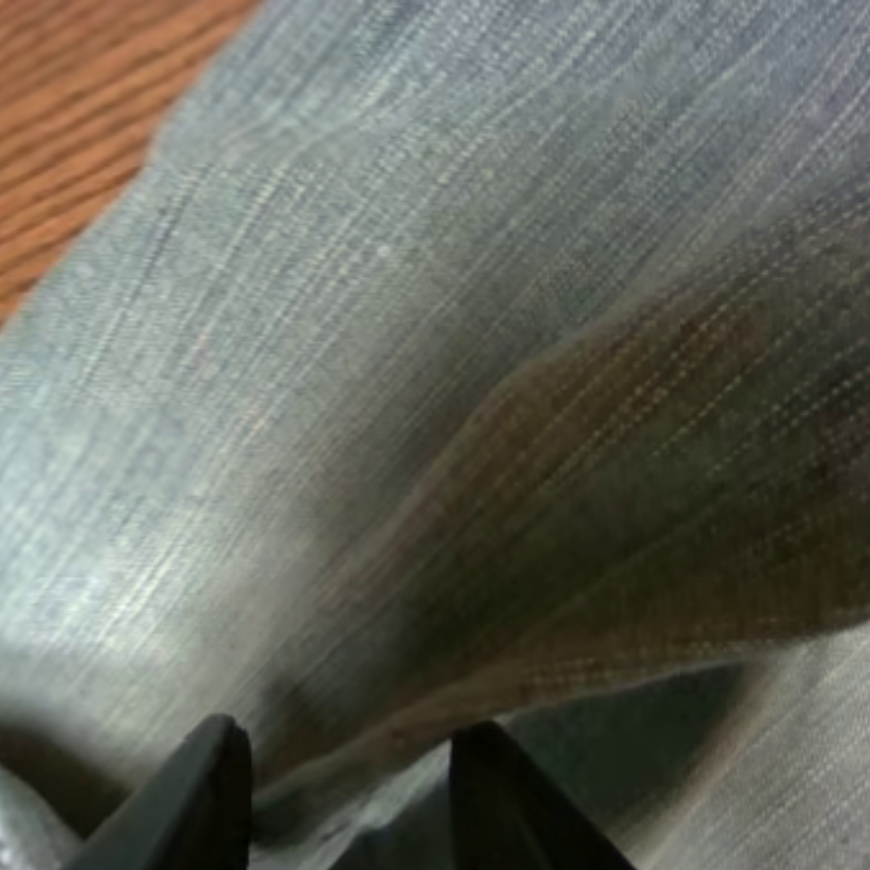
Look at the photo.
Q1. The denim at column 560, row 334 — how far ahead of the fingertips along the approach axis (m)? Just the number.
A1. 0.050

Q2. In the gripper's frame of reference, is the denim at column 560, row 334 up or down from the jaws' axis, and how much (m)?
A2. 0.036 up

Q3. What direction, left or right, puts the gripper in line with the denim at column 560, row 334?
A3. right

